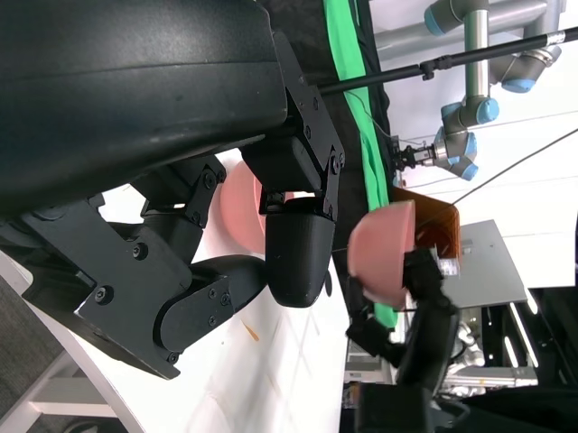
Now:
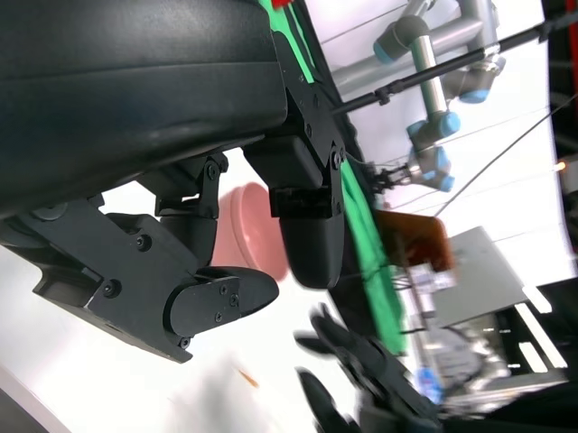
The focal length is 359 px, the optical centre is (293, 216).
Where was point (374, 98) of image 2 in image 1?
[417, 71]
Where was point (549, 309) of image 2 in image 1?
[536, 311]
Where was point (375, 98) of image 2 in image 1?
[418, 72]
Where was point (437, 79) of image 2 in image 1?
[485, 62]
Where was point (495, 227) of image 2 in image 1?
[508, 223]
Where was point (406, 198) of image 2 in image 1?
[426, 180]
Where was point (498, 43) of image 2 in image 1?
[564, 33]
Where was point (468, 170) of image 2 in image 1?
[495, 162]
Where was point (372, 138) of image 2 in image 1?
[402, 111]
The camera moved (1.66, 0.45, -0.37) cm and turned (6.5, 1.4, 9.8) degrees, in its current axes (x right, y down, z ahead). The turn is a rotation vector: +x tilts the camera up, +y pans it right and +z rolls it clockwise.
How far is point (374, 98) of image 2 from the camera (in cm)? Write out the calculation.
In image 1: (417, 71)
Lens distortion: small
With the camera's turn undone = (417, 71) rotated by (-6.5, -1.4, -9.8) degrees = (381, 100)
Shift in x = 381 - 374 = 7 px, too small to triangulate
Estimated depth: about 83.8 cm
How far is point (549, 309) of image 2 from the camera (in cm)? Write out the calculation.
In image 1: (536, 311)
Lens distortion: small
With the camera's turn undone = (536, 311) rotated by (-6.5, -1.4, -9.8) degrees = (547, 310)
Shift in x = 547 - 549 = -2 px, too small to triangulate
Estimated depth: about 399.1 cm
